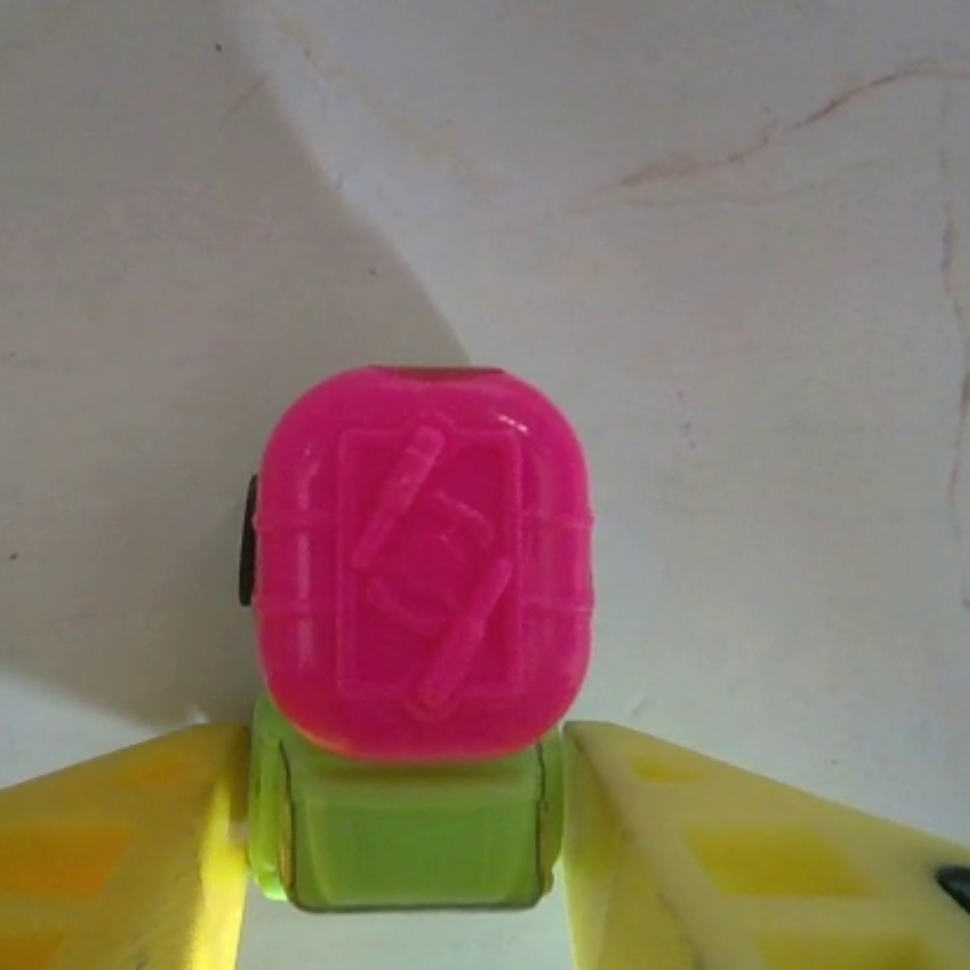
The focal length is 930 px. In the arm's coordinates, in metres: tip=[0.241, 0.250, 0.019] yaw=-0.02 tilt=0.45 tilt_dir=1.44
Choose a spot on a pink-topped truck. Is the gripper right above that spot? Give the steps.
Pink-topped truck: at (421, 630)
Going straight down, the gripper lands at: (410, 771)
Error right in the image ≈ -0.001 m
Error up in the image ≈ 0.021 m
Image right, in the arm's axes = (cos(yaw), sin(yaw)) = (cos(-0.02), sin(-0.02)) = (1.000, -0.020)
Image up, in the arm's axes = (-sin(yaw), cos(yaw)) = (0.020, 1.000)
Move = error right × image right + error up × image up = -0.001 × (1.000, -0.020) + 0.021 × (0.020, 1.000) = (-0.001, 0.021) m
New position = tip + move = (0.241, 0.250) + (-0.001, 0.021) = (0.240, 0.271) m
Length of the move = √((-0.001)² + 0.021²) = 0.021 m
Lined up (within 0.02 m)? 0.021 ≥ 0.02, so no
